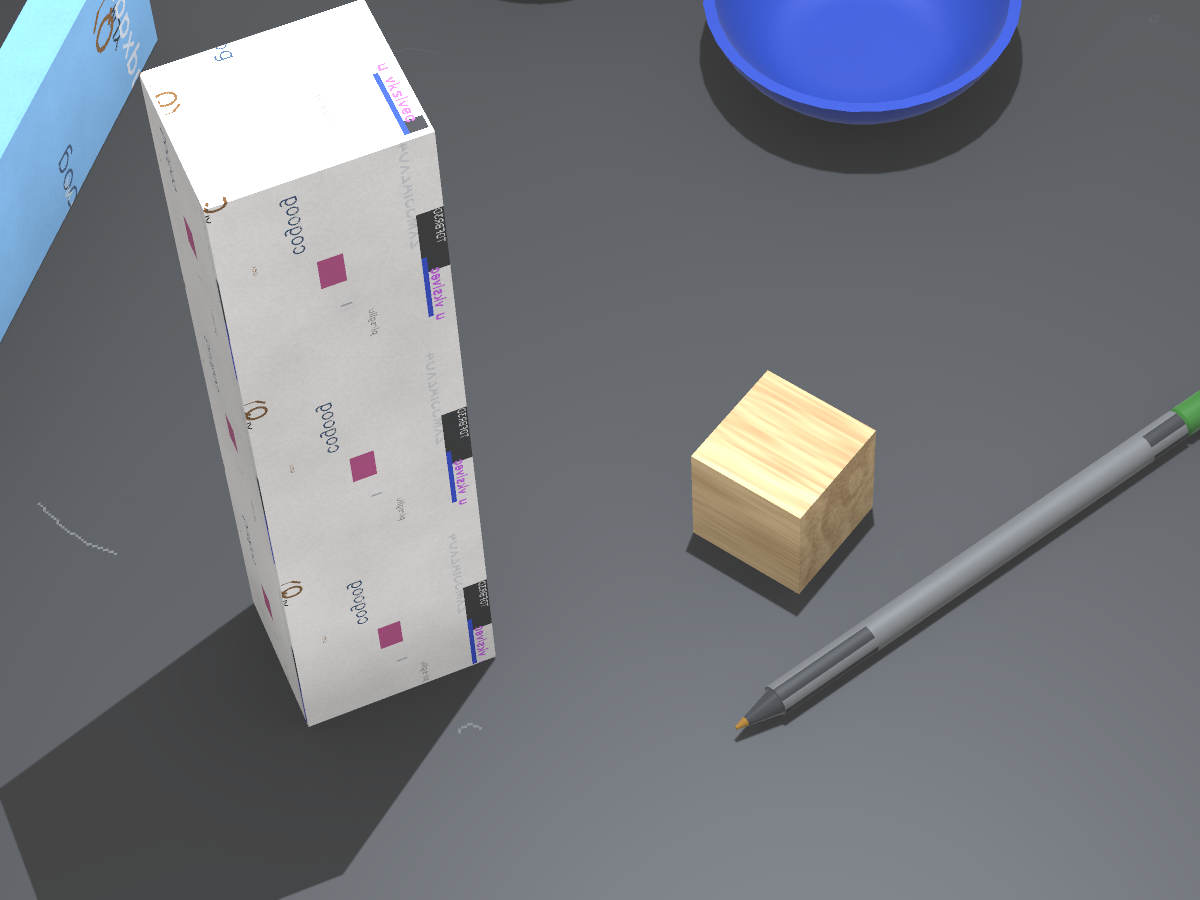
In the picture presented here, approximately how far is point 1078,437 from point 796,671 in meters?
0.10

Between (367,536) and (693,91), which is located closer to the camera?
(367,536)

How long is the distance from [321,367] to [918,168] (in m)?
0.24

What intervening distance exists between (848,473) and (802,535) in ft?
0.06

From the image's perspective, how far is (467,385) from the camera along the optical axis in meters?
0.83

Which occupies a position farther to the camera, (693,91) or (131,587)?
(693,91)

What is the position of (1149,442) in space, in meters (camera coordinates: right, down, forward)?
(0.130, -0.002, 0.802)

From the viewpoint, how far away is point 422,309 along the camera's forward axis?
675mm

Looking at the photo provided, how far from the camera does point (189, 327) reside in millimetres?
844

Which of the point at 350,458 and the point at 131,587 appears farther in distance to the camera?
the point at 131,587

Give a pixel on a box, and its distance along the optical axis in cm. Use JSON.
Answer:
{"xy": [329, 351], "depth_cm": 67.3}

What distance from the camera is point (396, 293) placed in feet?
2.19

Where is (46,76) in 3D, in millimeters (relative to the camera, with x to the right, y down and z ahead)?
(-136, -92, 834)

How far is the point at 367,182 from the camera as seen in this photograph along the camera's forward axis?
0.64 m

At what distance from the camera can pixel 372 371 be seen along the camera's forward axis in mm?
683

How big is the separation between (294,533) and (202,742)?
3.15 inches

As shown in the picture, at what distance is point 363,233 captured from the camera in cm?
65.0

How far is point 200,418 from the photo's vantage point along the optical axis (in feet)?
2.71
